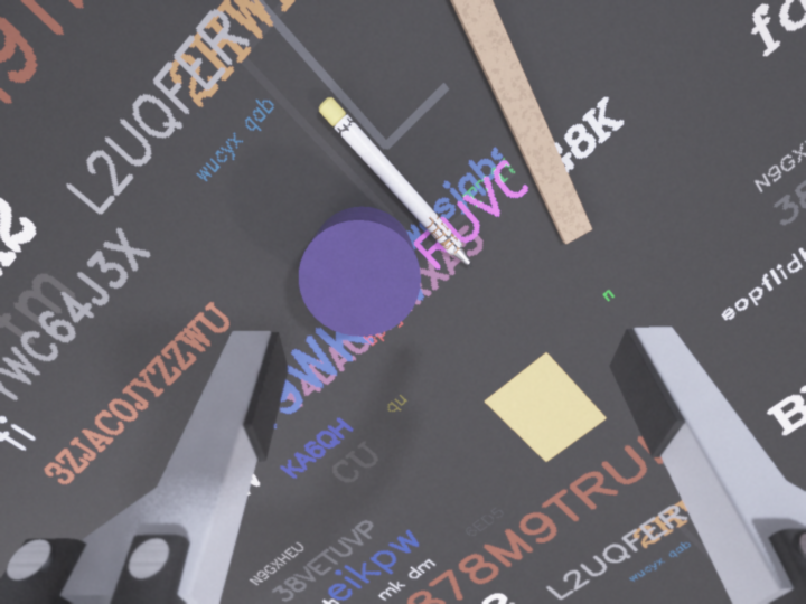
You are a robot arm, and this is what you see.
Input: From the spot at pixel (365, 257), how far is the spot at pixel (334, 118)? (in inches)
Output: 2.3
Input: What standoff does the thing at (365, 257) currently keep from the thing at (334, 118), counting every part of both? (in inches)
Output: 0.3
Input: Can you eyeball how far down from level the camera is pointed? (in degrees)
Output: 69
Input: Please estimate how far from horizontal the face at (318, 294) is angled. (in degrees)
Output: 0
